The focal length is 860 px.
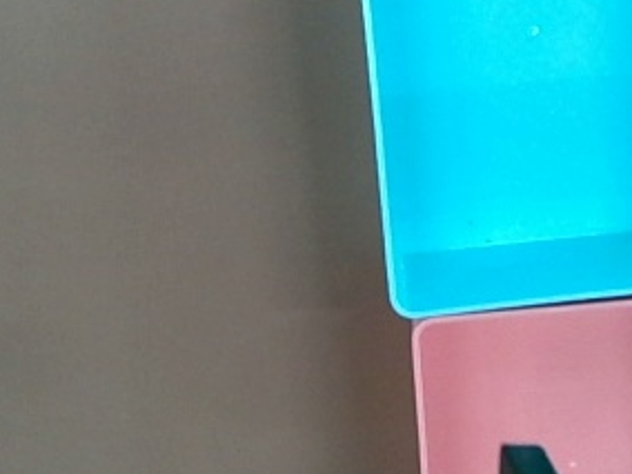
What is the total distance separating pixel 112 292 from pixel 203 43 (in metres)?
0.194

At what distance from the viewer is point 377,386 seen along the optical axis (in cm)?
65.5

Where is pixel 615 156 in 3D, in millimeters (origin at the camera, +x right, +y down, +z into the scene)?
(212, -57, 608)

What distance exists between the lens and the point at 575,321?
639 millimetres

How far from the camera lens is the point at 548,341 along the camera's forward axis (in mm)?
643

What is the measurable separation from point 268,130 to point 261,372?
182mm

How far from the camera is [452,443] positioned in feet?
2.180

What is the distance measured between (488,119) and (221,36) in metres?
0.196

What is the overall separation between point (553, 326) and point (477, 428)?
96 millimetres

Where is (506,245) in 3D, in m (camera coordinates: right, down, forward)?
(0.137, 0.005, 0.624)

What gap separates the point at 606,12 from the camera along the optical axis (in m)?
0.583

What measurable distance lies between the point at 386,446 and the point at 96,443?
0.717ft

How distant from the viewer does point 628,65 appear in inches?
23.30

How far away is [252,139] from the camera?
607mm

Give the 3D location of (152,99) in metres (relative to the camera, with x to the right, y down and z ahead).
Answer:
(-0.115, -0.098, 0.600)

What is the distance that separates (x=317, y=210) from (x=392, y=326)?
0.338ft

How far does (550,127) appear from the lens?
60.3 cm

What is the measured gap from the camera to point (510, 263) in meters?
0.593
